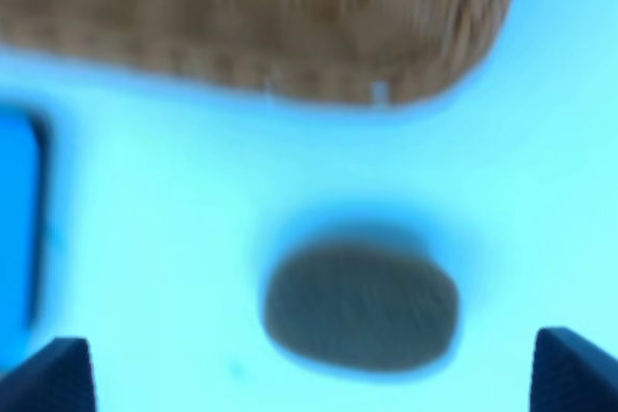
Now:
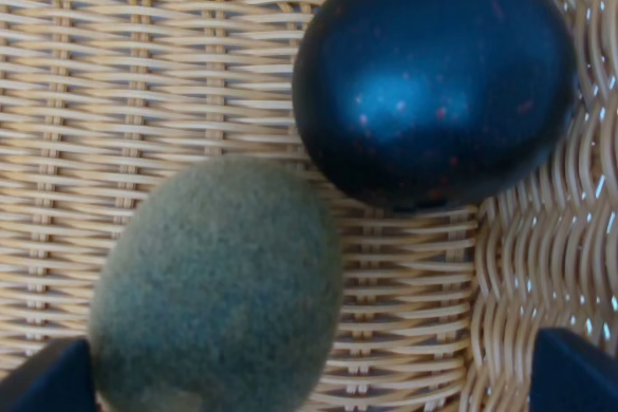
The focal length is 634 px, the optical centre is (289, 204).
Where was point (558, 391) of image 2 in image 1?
on the gripper
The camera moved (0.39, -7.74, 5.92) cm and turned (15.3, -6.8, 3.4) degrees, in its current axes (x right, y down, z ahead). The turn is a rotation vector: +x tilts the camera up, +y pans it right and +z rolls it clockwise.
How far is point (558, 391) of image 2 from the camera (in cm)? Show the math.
In image 1: it moves with the camera, so can't triangulate
Depth by eye ≈ 11.6 cm
